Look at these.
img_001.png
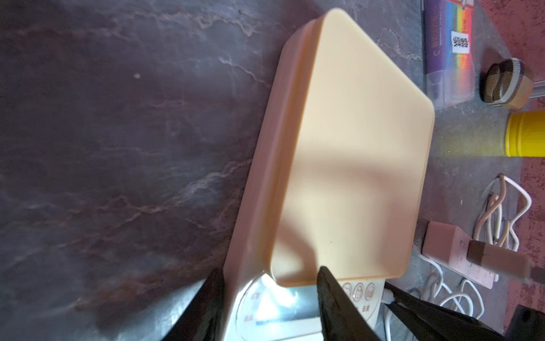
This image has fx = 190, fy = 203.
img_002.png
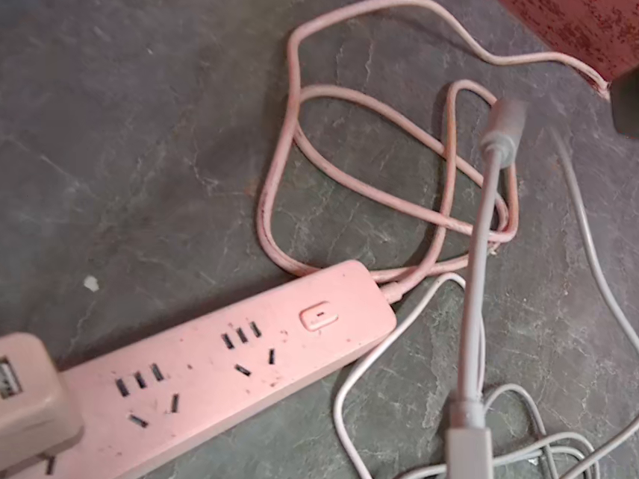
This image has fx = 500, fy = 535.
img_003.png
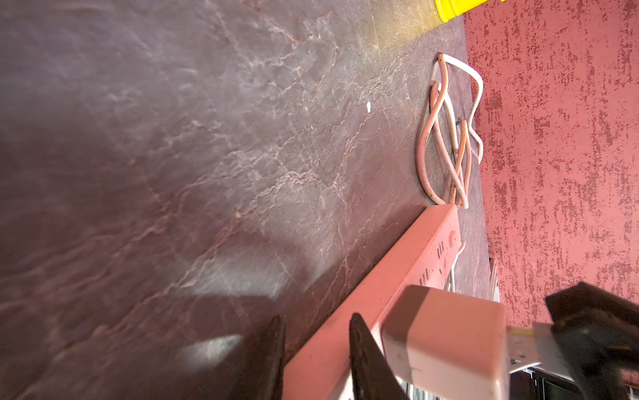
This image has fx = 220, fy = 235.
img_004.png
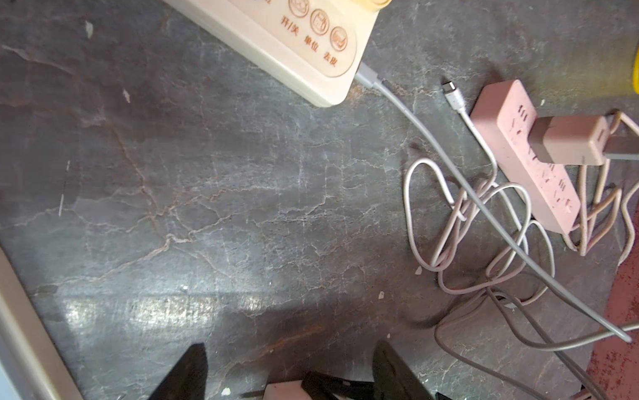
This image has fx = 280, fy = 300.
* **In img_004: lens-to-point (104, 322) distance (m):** 0.139
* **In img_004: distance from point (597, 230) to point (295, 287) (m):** 0.566
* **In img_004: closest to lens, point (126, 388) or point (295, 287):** point (126, 388)
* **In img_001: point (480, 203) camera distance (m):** 0.355
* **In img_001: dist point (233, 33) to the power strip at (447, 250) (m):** 0.292
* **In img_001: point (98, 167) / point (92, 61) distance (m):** 0.039
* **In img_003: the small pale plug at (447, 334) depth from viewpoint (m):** 0.097
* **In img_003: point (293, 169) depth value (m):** 0.109
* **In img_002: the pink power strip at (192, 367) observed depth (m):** 0.233
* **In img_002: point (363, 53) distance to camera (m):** 0.418
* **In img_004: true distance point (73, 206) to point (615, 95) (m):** 0.654
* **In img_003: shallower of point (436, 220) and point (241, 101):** point (241, 101)
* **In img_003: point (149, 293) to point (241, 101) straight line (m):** 0.071
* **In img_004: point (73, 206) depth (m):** 0.124
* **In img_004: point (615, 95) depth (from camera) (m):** 0.457
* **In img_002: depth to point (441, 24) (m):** 0.469
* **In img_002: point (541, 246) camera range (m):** 0.360
